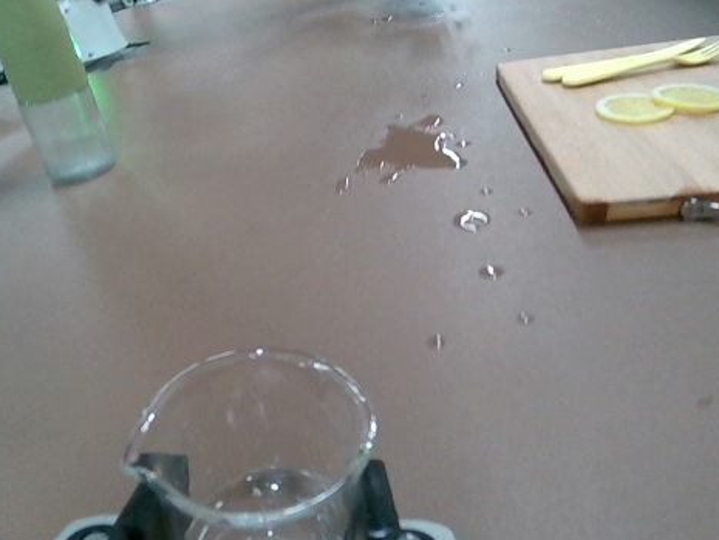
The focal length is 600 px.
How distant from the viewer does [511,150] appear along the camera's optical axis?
0.514m

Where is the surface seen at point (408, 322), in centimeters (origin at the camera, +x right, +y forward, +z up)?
(2.7, 34.0, -3.0)

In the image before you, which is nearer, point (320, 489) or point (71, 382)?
point (320, 489)

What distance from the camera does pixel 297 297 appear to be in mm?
372

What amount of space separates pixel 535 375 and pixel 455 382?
0.127 feet

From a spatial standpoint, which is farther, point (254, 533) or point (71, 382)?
point (71, 382)

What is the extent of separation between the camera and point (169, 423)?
152 mm

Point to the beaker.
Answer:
(258, 474)

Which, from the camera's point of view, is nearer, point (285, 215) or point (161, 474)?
point (161, 474)

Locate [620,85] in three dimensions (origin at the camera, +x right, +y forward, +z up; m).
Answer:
(0.234, 0.557, 0.166)

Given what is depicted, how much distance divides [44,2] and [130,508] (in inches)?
21.08

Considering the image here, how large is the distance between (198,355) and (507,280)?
0.609 ft

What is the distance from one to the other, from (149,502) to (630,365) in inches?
9.47

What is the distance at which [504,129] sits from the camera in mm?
554

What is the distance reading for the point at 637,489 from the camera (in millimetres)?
239

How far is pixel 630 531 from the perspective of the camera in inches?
8.86

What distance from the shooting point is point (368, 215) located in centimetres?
44.8

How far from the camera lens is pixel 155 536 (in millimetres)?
128
